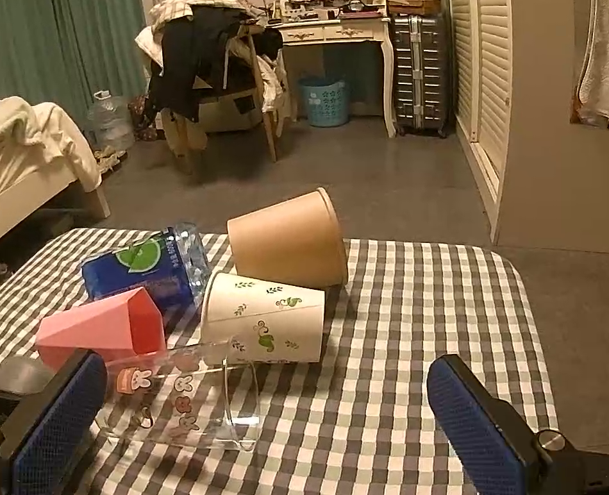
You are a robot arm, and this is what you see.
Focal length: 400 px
Measured point to point, the surface at (x=504, y=63) and the surface at (x=355, y=258) are 1.255 metres apart.
Measured point to point, the surface at (x=75, y=24) and the surface at (x=297, y=313) are 3.763 metres apart.
Measured point to point, the surface at (x=444, y=405) and the surface at (x=444, y=302) are 0.237 metres apart.
The depth of the surface at (x=75, y=24) is 2.688 metres.
In the comparison between the surface at (x=130, y=192) and the surface at (x=444, y=405), the closer to the camera is the surface at (x=444, y=405).
Between the surface at (x=444, y=302) and the surface at (x=355, y=258), the one lying at greater depth is the surface at (x=355, y=258).
